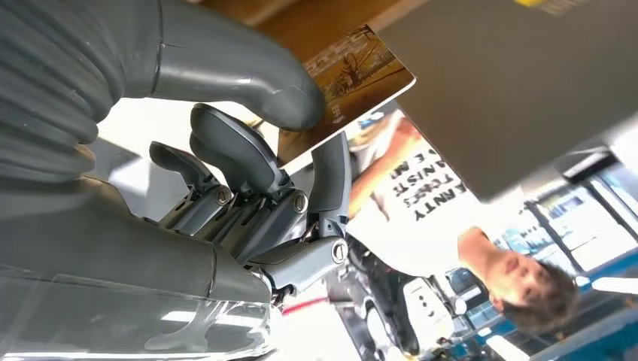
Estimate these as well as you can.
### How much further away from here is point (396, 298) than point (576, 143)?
Around 166.5 cm.

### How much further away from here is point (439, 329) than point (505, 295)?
Around 93.3 cm.

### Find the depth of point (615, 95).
Around 22.8 cm.

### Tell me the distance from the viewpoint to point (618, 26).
Around 25.0 cm.

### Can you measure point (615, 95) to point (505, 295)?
Around 77.8 cm.

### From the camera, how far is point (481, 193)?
Around 22.5 cm.

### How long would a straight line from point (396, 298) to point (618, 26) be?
Around 182.9 cm.

